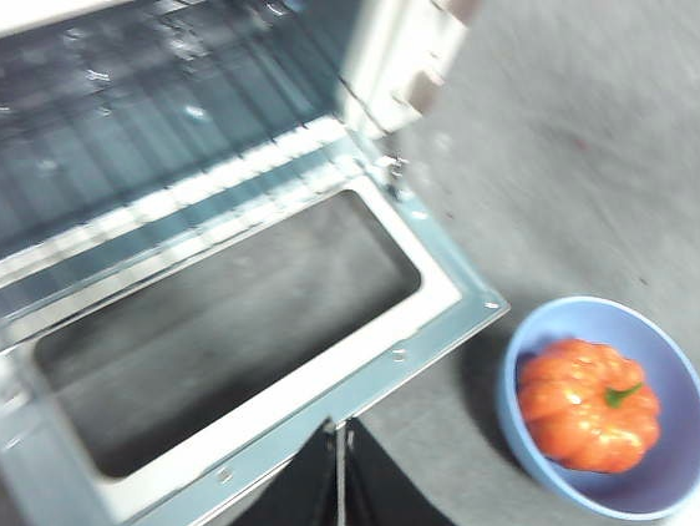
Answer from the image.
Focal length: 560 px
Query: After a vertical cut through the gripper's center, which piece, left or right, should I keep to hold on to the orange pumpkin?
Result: right
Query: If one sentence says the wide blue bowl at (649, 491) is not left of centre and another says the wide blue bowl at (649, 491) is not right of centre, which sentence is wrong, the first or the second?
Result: the second
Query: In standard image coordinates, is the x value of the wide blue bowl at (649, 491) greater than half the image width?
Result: yes
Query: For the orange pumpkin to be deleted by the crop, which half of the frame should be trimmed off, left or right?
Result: right
